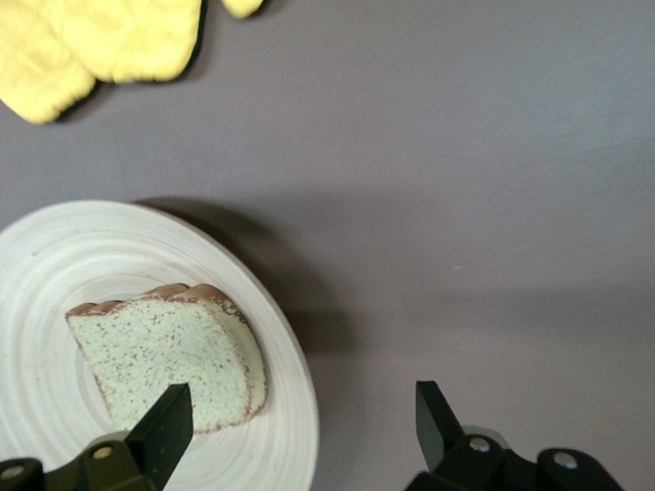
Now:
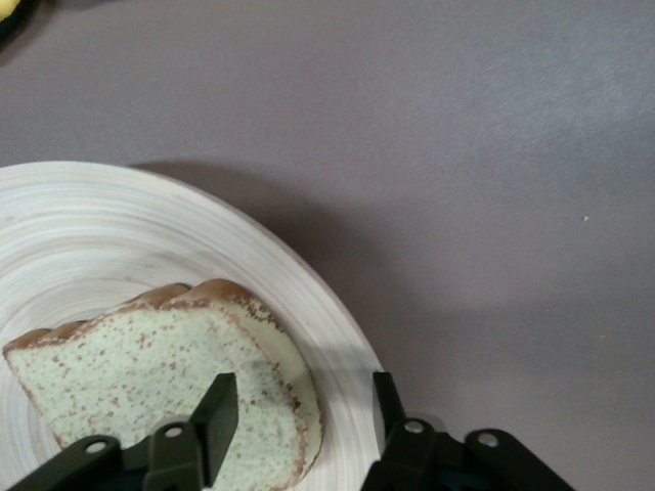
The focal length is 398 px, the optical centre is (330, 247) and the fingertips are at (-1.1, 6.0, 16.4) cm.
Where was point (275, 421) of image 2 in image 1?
[234, 380]
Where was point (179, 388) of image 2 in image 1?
[176, 352]
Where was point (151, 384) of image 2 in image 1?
[158, 347]
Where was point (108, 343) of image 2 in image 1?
[133, 318]
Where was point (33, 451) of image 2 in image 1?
[77, 385]
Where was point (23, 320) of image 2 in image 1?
[78, 295]
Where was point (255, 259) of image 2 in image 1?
[229, 276]
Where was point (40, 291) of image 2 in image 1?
[91, 277]
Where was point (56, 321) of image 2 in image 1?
[101, 298]
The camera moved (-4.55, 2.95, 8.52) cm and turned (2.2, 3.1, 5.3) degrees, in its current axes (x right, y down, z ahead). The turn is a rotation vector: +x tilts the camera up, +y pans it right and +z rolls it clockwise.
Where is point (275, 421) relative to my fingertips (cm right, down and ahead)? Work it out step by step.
Same point in image 1: (234, 380)
Lens distortion: small
With the camera's turn undone = (234, 380) rotated by (-2.2, -3.1, -5.3) degrees = (223, 409)
Parallax in x = 223 - 275 = -52 px
Pixels from centre = 223 - 330 = -107 px
Depth = (focal length × move right - pixels from centre × move ahead) / parallax = (398 × (-4.55) - (-107) × 8.52) / (-52) = (-1810.9 - (-911.64)) / (-52) = -899.26 / (-52) = 17.3 cm
Right of the camera = (x - centre x) × depth / focal length = (275 - 330) × 17.3 / 398 = -2.4 cm
Down from the camera = (y - centre y) × depth / focal length = (421 - 247) × 17.3 / 398 = 7.6 cm
Offset = (right, down, depth) - fingertips = (-2.4, 7.6, 17.3) - (-1.1, 6.0, 16.4) = (-1.3, 1.6, 0.9) cm
Between the fingers? maybe
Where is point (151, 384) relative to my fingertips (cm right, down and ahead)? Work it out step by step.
Same point in image 1: (158, 347)
Lens distortion: small, but there's too little parallax to triangulate reliably
Depth ≈ 18.0 cm
Right of the camera = (x - centre x) × depth / focal length = (151 - 330) × 18.0 / 398 = -8.1 cm
Down from the camera = (y - centre y) × depth / focal length = (384 - 247) × 18.0 / 398 = 6.2 cm
Offset = (right, down, depth) - fingertips = (-8.1, 6.2, 18.0) - (-1.1, 6.0, 16.4) = (-7.0, 0.2, 1.6) cm
Between the fingers? no
